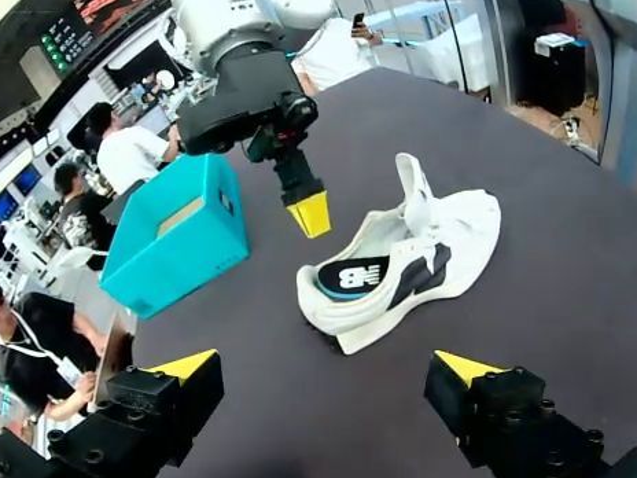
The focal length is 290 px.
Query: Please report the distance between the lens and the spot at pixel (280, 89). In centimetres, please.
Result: Somewhere near 22.4cm.
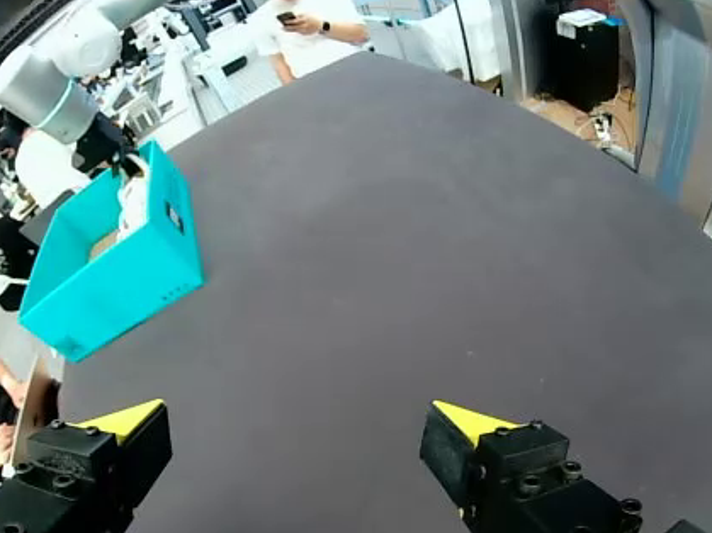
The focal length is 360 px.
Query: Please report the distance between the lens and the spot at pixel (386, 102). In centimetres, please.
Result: Somewhere near 71.4cm.
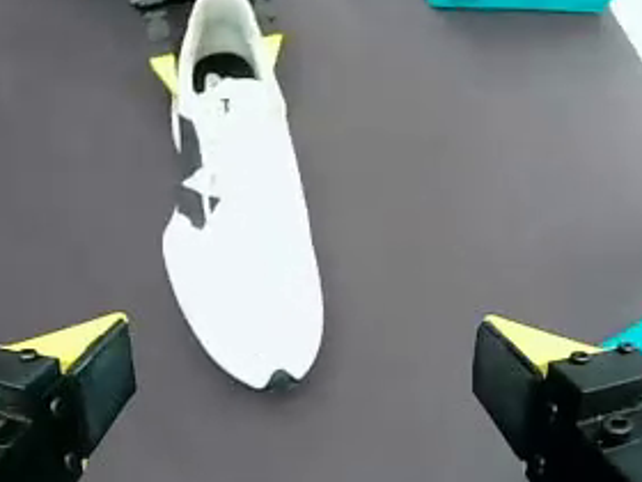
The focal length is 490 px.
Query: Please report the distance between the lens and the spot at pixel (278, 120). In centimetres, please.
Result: Somewhere near 32.6cm.
